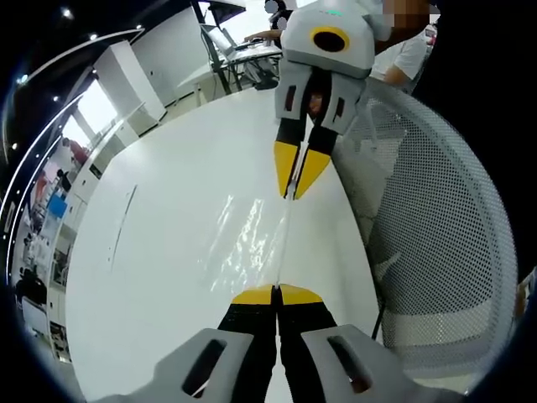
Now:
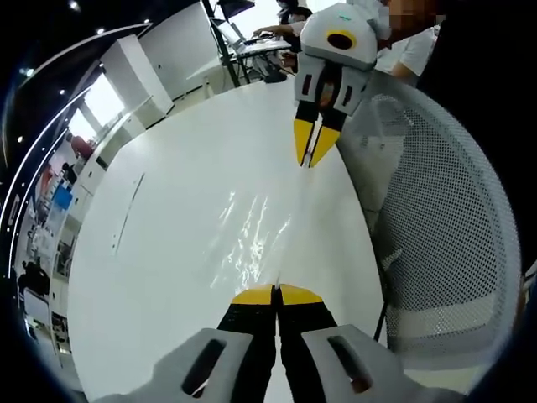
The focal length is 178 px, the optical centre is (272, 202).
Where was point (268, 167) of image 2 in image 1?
[261, 174]
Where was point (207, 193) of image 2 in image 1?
[201, 201]
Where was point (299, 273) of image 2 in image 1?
[294, 278]
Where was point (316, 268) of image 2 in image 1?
[311, 273]
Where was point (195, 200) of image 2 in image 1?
[190, 208]
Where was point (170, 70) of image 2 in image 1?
[162, 77]
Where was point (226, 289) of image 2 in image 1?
[225, 293]
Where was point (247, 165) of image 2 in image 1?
[239, 173]
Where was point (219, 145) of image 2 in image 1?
[212, 153]
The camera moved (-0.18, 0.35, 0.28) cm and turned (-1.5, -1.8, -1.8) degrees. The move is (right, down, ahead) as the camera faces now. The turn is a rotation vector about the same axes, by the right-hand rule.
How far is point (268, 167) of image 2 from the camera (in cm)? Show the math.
Same point in image 1: (261, 174)
Lens distortion: small
Corrected for the turn = (261, 174) rotated by (1.5, 1.8, 1.8) degrees = (268, 169)
Disparity in y = 169 - 167 = 2 px, too small to triangulate
Estimated depth ~ 34.5 cm
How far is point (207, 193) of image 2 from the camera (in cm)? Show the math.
Same point in image 1: (201, 201)
Lens distortion: small
Corrected for the turn = (201, 201) rotated by (1.5, 1.8, 1.8) degrees = (207, 194)
Disparity in y = 194 - 193 = 1 px, too small to triangulate
Estimated depth ~ 35.1 cm
